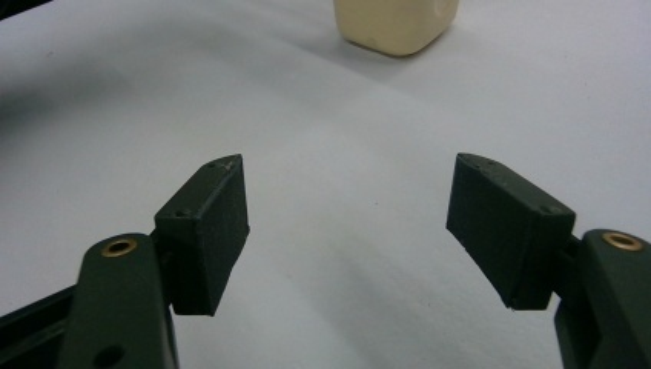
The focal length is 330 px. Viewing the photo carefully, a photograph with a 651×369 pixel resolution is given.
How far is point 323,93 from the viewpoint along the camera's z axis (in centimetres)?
24.9

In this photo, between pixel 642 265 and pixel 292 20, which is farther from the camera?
pixel 292 20

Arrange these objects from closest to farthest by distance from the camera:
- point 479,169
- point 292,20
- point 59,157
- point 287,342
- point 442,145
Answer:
1. point 479,169
2. point 287,342
3. point 442,145
4. point 59,157
5. point 292,20

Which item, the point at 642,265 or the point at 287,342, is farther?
the point at 287,342

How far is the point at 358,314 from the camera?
14.7 cm

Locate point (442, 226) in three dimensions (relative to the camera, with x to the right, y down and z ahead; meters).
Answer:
(0.060, 0.021, 0.168)

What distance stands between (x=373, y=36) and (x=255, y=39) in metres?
0.120

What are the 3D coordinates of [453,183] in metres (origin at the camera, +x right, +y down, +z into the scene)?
(0.039, 0.000, 0.101)

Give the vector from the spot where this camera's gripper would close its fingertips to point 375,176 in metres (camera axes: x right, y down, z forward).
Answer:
(0.020, -0.011, 0.081)

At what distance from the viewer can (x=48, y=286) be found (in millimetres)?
176

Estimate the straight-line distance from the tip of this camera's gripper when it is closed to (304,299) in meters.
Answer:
0.065

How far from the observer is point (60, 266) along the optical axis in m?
0.183

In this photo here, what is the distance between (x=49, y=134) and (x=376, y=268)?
27.3cm

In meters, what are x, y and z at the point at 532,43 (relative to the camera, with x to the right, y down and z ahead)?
(0.159, -0.108, 0.255)

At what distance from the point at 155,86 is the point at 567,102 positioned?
30.9cm

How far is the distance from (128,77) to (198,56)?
65 millimetres

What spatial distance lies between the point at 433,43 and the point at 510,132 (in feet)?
0.369

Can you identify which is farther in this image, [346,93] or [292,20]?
[292,20]

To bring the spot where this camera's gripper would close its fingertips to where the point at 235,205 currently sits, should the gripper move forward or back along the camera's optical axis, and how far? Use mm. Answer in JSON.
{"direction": "back", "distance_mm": 18}

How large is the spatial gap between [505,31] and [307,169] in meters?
0.207

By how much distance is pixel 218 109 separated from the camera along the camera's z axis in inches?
9.93

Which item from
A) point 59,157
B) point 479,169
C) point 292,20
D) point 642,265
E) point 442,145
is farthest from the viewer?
point 292,20

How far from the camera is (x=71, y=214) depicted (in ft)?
0.674

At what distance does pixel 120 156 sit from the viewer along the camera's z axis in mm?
234

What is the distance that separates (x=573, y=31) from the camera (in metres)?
0.258

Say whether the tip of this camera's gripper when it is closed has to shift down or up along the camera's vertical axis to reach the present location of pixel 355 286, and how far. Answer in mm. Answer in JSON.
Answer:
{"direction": "down", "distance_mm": 41}

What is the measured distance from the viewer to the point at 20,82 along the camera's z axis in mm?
316
